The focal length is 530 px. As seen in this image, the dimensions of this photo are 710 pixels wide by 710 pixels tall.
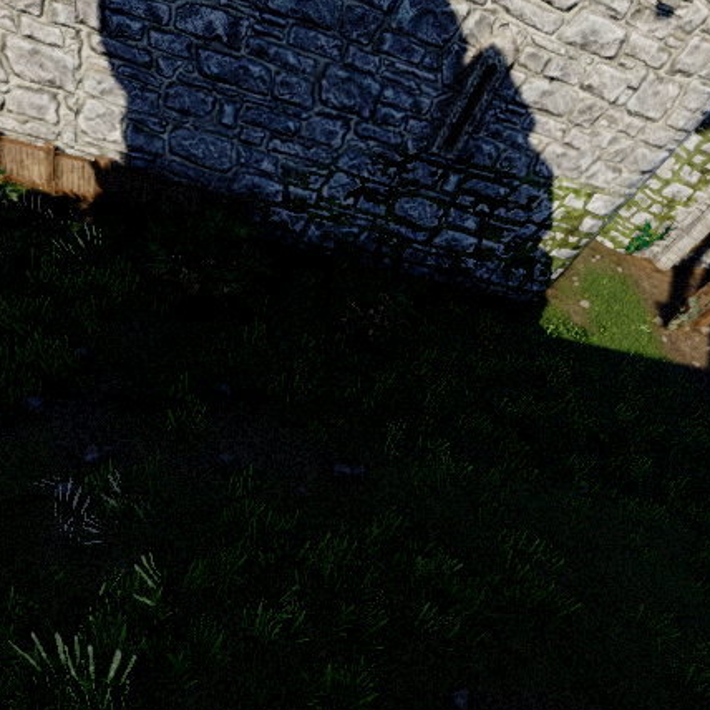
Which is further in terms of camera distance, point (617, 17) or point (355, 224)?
point (355, 224)

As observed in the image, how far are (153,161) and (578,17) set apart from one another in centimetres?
848

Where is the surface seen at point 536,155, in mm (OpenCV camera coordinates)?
(3897, -4347, 11462)

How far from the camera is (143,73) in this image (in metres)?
9.33

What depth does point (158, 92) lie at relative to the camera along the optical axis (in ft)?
31.5

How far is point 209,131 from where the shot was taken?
33.9 ft

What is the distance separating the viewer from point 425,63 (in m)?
9.71

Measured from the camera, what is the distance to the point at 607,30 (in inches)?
377

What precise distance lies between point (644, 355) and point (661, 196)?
6.12 meters

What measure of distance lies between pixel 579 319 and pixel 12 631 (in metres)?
14.9

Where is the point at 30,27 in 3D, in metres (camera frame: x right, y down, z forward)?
(-5.49, -5.56, 8.53)

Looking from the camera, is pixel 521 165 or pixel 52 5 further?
pixel 521 165

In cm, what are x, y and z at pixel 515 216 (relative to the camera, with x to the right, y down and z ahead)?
(380, -335, 1273)

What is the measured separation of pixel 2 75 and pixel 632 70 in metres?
11.7

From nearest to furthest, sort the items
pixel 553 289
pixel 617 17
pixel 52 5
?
pixel 52 5
pixel 617 17
pixel 553 289

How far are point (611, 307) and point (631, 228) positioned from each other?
156 inches

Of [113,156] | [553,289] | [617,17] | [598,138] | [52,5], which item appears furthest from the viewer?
[553,289]

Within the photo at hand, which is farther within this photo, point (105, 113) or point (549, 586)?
point (105, 113)

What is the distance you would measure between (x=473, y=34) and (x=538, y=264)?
6339mm

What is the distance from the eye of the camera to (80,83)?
9.35 metres

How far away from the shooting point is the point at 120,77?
9330mm

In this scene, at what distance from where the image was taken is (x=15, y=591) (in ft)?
19.2

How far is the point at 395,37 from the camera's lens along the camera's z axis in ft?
30.5
